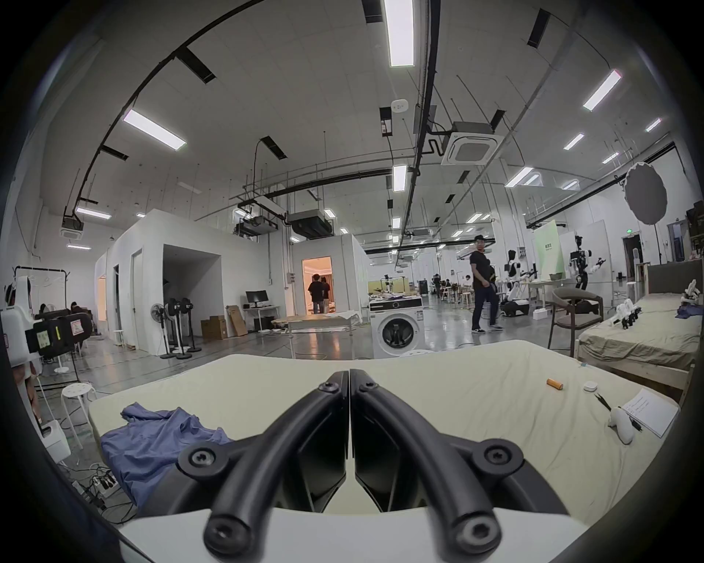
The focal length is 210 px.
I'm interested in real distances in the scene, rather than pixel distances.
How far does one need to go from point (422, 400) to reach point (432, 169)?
8.424 metres

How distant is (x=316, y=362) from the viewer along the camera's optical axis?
119.9 centimetres

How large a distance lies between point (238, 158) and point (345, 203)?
506.2 centimetres

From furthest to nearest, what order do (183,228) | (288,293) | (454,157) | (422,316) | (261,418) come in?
(288,293), (183,228), (454,157), (422,316), (261,418)

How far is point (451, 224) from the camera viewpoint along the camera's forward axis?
28.536 feet

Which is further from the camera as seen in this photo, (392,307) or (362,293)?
(362,293)

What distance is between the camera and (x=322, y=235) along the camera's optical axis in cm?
743.0

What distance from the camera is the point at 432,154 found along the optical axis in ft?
19.518

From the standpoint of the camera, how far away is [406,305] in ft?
7.297

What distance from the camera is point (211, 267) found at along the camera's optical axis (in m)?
5.211

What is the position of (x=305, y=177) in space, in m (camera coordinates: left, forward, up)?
(1.701, 6.796, 3.756)

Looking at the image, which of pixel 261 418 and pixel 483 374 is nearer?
pixel 261 418

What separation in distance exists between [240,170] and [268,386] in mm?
7331

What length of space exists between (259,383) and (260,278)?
6.686 m

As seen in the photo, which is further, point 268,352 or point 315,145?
point 315,145

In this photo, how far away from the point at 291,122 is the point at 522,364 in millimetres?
6137

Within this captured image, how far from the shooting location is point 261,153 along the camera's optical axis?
517.8cm

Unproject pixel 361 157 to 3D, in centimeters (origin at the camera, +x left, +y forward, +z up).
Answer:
(-29.2, 609.1, 408.5)

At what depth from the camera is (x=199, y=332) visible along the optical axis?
5.112 metres

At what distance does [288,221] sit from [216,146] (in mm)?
3344

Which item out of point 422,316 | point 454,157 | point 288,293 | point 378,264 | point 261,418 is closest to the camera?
point 261,418

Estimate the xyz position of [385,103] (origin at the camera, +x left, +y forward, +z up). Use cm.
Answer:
(-80.6, 382.0, 435.9)

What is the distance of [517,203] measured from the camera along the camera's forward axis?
5650mm
